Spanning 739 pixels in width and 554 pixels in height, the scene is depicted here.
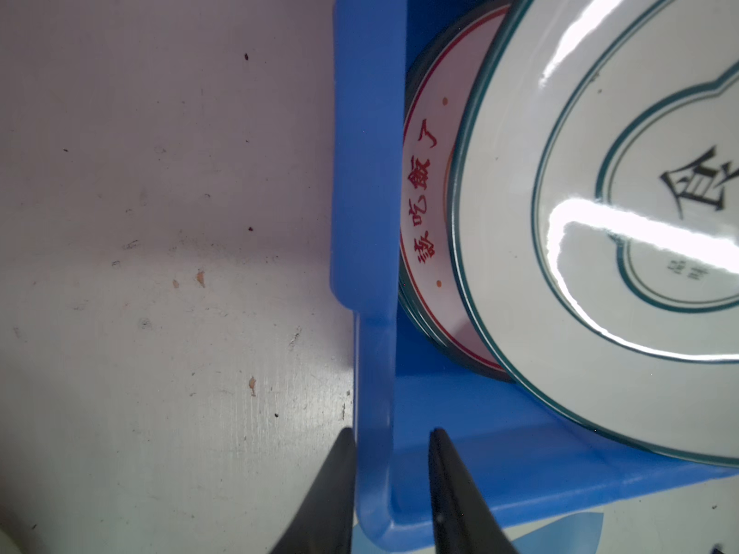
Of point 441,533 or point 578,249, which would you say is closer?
point 441,533

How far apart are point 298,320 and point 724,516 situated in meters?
0.441

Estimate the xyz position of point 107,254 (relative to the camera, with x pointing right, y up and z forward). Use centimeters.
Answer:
(-13.1, 1.1, 16.7)

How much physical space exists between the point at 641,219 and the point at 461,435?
111 millimetres

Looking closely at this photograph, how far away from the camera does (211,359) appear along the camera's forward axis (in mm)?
181

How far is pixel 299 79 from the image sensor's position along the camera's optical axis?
0.172m

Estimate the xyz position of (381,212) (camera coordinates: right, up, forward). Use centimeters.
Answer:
(0.4, 1.7, 8.9)

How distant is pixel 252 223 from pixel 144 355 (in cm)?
8.7

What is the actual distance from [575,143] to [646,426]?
0.382 feet

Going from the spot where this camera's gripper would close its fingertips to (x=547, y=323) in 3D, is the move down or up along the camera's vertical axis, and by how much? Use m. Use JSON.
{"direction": "up", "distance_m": 0.031}

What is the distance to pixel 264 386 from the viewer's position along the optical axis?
18.8cm

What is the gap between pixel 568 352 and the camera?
128 millimetres

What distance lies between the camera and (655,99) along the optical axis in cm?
9.5

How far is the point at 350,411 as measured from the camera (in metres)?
0.200

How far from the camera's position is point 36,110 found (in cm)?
15.5

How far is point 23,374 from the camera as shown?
167 mm

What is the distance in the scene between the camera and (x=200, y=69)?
164 millimetres

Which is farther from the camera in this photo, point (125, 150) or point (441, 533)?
point (125, 150)

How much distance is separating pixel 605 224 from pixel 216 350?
19.6 cm

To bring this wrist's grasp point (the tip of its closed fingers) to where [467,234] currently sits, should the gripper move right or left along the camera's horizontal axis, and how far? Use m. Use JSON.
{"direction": "right", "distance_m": 0.032}

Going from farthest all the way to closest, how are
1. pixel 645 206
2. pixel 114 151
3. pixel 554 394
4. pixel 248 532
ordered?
pixel 248 532 > pixel 114 151 > pixel 554 394 > pixel 645 206

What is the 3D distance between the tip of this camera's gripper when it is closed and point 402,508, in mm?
27

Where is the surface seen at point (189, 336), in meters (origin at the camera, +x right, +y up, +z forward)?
(-0.097, -0.030, 0.178)

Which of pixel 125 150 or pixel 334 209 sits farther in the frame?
pixel 125 150

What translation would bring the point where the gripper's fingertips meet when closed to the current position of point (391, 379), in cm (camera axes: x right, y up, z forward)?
(0.1, 2.0, 0.2)

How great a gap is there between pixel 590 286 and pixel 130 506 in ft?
0.840

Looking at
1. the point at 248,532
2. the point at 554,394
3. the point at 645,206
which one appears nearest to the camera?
the point at 645,206
